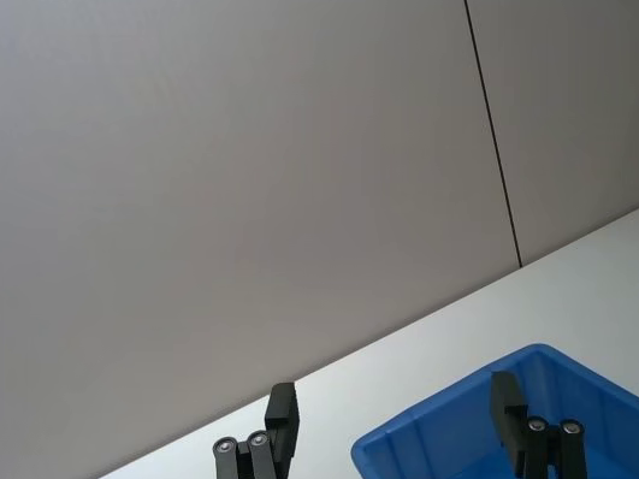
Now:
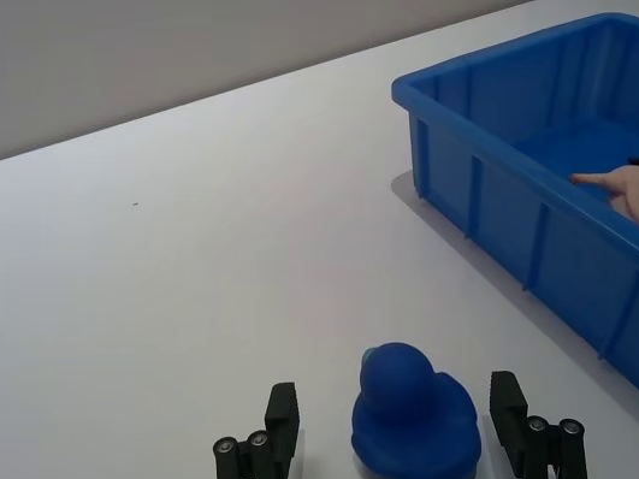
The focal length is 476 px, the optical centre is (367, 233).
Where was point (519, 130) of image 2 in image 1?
[480, 450]
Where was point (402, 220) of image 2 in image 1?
out of view
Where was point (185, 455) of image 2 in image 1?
out of view
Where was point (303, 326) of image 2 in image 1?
out of view
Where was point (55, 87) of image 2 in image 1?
[131, 421]
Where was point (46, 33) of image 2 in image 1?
[126, 386]
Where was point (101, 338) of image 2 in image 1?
out of view
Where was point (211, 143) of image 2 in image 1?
hidden
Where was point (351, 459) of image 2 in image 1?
out of view
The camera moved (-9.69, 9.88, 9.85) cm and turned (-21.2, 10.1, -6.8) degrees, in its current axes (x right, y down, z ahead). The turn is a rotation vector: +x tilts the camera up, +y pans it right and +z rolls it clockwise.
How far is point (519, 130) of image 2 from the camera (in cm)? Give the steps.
Match in image 1: (480, 450)
Lens distortion: small
With the camera's turn undone = (480, 450) rotated by (21.2, -10.1, 6.8) degrees = (374, 264)
Disparity in x = 374 − 519 = -145 px
Pixels from centre = 374 − 367 = 7 px
Depth = (focal length × move right − pixels from centre × move ahead) ÷ disparity = (476 × (-9.69) − 7 × 9.85) ÷ (-145) = (-4612.44 − 68.95) ÷ (-145) = -4681.39 ÷ (-145) = 32.3 cm
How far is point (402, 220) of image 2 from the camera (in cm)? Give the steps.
Match in image 1: out of view, so can't triangulate
Depth ≈ 28.3 cm
